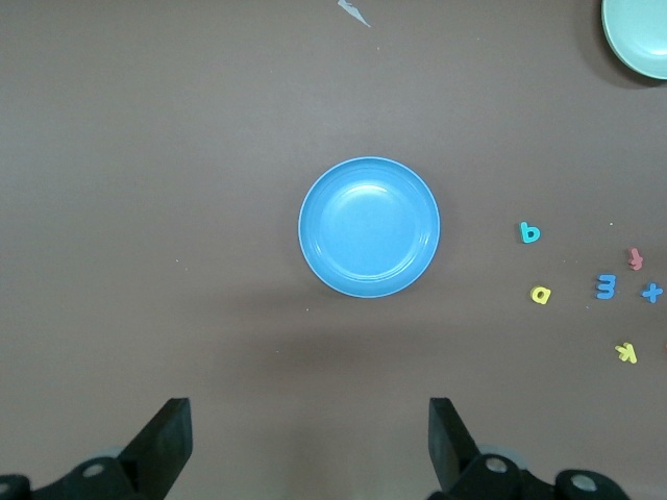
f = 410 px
If I'm looking through this camera, how far away is the spot at <425, 69>? Tell me briefly. 55.1 centimeters from the camera.
how about the spot at <493, 379>, is it farther than 36 centimeters from the camera Yep.
Find the depth of the spot at <295, 27>. Tell me briefly. The spot at <295, 27> sits about 54.2 centimeters away.
How much distance separates the camera from the spot at <622, 46>? Tell me briefly. Maybe 53.4 centimeters.
